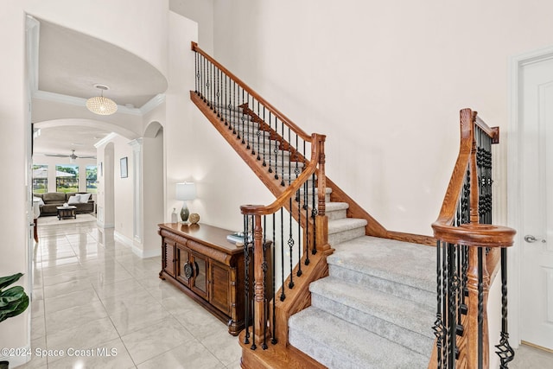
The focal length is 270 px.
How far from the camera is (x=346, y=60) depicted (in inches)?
140

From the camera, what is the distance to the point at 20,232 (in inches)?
90.4

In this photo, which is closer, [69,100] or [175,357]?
[175,357]

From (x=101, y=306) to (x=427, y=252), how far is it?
371cm

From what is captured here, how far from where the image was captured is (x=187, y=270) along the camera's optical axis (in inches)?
136

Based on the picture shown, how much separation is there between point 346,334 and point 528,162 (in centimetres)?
215

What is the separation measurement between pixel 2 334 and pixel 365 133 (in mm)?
3993

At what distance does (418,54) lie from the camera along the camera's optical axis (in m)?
2.90

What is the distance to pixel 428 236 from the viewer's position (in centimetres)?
293

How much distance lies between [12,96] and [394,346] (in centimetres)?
352

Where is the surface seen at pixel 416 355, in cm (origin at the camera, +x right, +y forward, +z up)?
(86, 167, -106)

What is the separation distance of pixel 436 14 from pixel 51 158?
16.4 metres

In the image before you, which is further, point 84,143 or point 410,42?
point 84,143

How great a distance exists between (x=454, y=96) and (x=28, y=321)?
452 cm

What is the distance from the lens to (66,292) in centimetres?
365

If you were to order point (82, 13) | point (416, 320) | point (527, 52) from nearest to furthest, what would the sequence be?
point (416, 320), point (527, 52), point (82, 13)

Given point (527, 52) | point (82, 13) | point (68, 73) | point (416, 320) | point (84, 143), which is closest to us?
point (416, 320)

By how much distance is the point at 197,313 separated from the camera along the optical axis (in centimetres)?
309

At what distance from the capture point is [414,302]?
1.94m

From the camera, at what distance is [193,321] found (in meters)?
2.92

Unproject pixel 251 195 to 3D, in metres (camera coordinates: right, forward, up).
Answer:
(-0.31, 3.40, -0.14)

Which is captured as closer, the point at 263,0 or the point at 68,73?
the point at 68,73

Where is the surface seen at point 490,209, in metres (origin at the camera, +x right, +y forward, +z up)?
(1.82, 2.29, -0.21)
